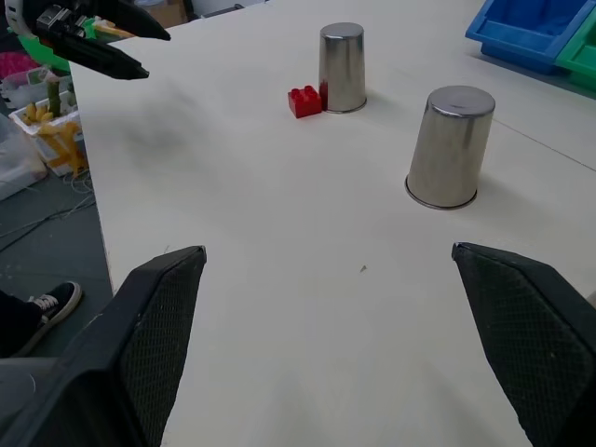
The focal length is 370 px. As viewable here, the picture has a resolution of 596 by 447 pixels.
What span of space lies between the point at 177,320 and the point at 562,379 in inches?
2.91

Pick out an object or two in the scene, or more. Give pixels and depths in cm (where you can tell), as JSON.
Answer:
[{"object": "pale table", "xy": [278, 307]}, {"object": "small red block", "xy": [305, 101], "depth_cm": 41.9}]

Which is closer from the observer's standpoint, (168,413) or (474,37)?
(168,413)

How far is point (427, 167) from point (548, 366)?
246 millimetres

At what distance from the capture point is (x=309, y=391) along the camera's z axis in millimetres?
202

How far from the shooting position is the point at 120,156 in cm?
41.2

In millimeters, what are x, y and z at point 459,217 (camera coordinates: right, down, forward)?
(136, -4, 297)

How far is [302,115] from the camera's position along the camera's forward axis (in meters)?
0.43

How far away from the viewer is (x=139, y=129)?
0.45m

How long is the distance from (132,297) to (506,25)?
55.7 cm

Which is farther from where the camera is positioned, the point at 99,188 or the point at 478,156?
the point at 99,188

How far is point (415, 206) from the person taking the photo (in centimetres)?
31.0

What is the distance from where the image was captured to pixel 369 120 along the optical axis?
1.351ft

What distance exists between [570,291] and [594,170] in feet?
1.10

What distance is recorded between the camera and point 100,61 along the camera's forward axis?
34.1 cm

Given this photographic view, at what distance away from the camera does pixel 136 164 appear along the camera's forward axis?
0.40 m

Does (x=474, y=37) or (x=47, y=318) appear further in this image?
(x=47, y=318)

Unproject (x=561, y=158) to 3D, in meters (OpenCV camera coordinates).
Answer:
(0.249, -0.059, 0.336)
